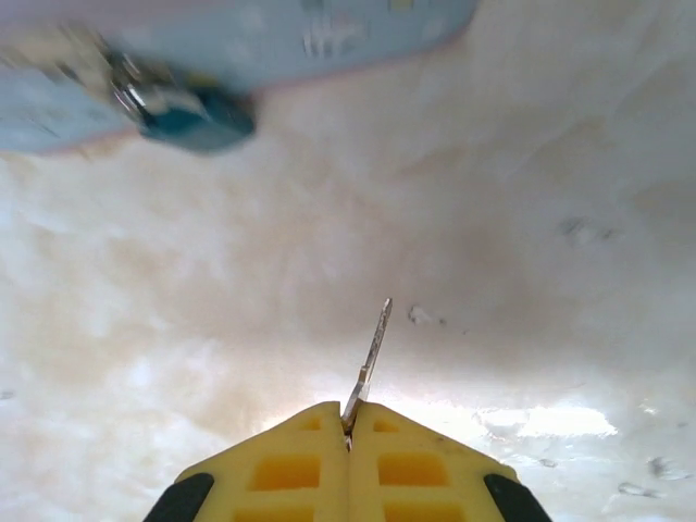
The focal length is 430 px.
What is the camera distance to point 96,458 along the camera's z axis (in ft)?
0.56

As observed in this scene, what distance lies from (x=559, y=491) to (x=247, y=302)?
115mm

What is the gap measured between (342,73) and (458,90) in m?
0.04

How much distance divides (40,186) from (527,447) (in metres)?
0.20

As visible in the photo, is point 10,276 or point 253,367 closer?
point 253,367

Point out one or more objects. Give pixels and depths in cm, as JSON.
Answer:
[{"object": "padlock", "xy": [196, 114], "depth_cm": 11.6}, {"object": "key", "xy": [370, 355], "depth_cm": 13.9}, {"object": "pale marbled counter", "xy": [544, 272], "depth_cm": 12.3}]

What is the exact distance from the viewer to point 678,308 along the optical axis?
0.12 m

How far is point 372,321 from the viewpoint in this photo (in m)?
0.14

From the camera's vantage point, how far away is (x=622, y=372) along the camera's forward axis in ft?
0.40

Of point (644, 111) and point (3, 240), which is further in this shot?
point (3, 240)

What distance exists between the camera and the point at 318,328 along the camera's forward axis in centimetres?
14.2

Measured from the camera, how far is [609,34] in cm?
11.3

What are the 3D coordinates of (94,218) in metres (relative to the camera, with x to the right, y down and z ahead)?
(-0.096, -0.018, 0.160)

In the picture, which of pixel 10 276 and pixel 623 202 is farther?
pixel 10 276

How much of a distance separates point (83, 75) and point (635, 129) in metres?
0.14

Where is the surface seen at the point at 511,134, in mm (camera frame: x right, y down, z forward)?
(47, -38, 122)

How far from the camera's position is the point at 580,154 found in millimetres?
118

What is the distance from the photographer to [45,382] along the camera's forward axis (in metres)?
0.17
